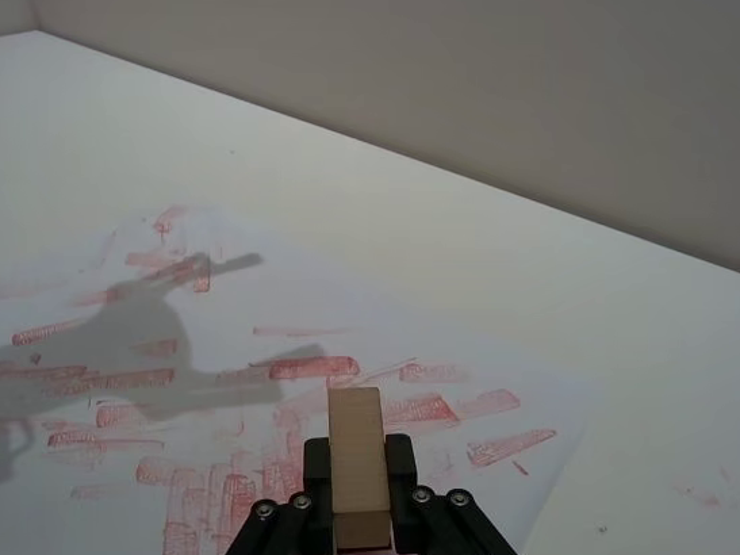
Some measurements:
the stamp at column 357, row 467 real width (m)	0.017
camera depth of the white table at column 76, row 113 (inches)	18.7
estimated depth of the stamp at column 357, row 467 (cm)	15.8
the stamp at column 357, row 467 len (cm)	4.9
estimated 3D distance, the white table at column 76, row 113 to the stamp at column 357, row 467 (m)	0.460
